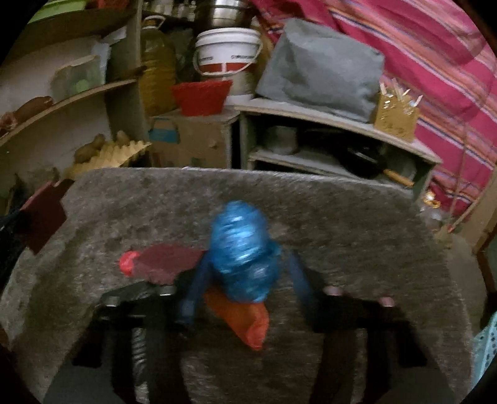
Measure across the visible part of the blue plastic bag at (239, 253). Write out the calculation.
Real size ≈ 3.6 cm
Endpoints: (213, 265), (271, 240)
Size in the image = √((271 − 213)² + (265 − 240)²) = 63 px
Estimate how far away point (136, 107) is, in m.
0.545
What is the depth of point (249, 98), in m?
0.772
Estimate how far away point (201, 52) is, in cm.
63.9
